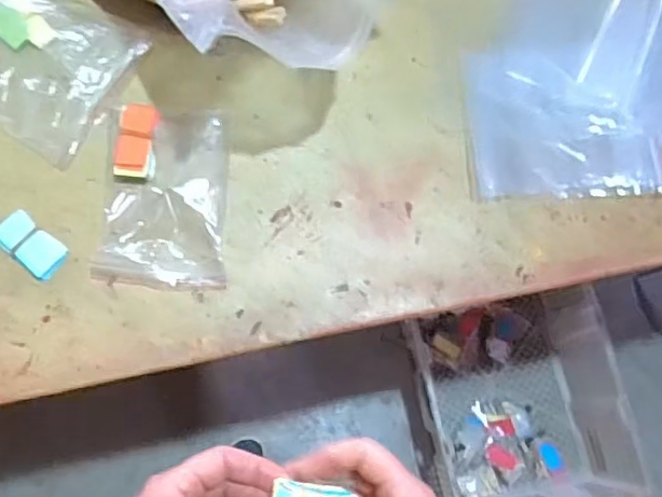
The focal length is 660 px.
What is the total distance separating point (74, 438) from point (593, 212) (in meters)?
1.047

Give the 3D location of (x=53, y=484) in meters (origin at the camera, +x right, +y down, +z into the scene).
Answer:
(-0.545, 0.464, 1.230)

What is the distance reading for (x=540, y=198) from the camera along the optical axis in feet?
2.159

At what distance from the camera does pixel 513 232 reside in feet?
2.110

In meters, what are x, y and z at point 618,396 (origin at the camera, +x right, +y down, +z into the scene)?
(0.523, 0.272, 1.225)

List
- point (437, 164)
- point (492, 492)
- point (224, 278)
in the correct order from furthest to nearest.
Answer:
point (492, 492), point (437, 164), point (224, 278)

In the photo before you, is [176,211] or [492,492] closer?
[176,211]

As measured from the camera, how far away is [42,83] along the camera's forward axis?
2.084ft

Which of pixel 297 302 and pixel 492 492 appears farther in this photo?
pixel 492 492

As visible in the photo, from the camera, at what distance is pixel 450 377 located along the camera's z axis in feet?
4.407

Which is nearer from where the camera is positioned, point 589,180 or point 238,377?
point 589,180

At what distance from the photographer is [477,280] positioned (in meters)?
0.628

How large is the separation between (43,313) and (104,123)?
0.192 metres

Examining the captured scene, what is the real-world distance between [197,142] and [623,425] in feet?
3.257

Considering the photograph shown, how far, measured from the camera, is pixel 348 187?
25.34 inches

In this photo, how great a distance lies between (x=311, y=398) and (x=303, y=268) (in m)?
0.742

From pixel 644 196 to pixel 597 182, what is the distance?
46mm

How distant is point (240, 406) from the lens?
4.186ft

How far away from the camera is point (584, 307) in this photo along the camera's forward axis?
1.282 m

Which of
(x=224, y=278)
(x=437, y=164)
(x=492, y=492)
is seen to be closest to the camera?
(x=224, y=278)

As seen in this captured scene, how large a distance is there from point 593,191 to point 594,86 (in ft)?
0.351

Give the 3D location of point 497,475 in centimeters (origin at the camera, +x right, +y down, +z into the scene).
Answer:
(32.5, 44.7, 128.8)

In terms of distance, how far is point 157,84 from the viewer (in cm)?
64.2
